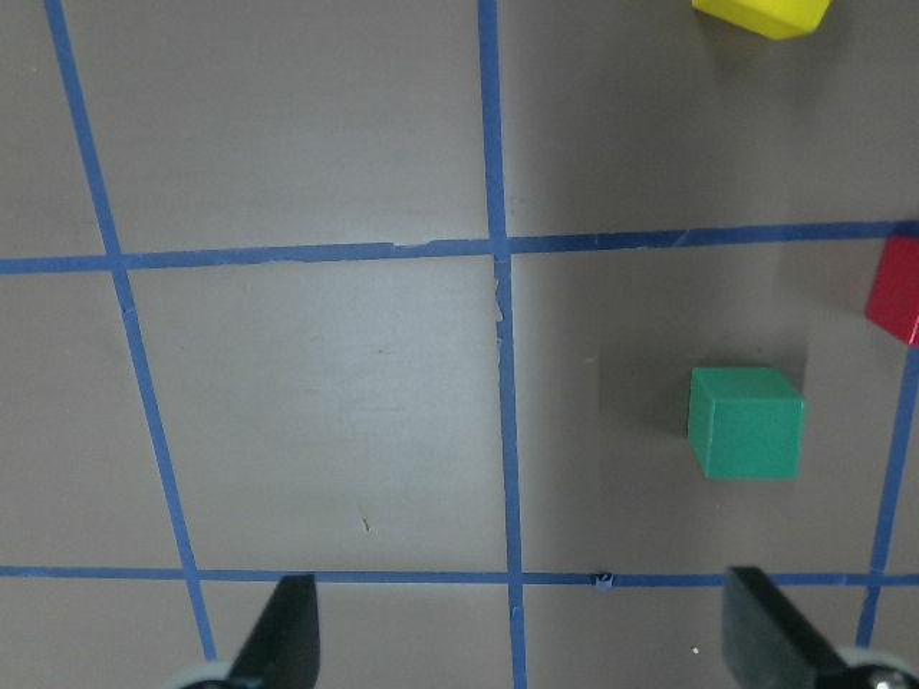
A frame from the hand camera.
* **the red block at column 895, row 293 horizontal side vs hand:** right
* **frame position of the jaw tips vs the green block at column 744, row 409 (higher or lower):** lower
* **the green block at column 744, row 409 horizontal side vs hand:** right
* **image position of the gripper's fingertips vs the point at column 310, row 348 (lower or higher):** lower
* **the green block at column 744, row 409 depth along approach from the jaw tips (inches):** 7.9
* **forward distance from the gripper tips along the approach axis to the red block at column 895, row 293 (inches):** 8.1
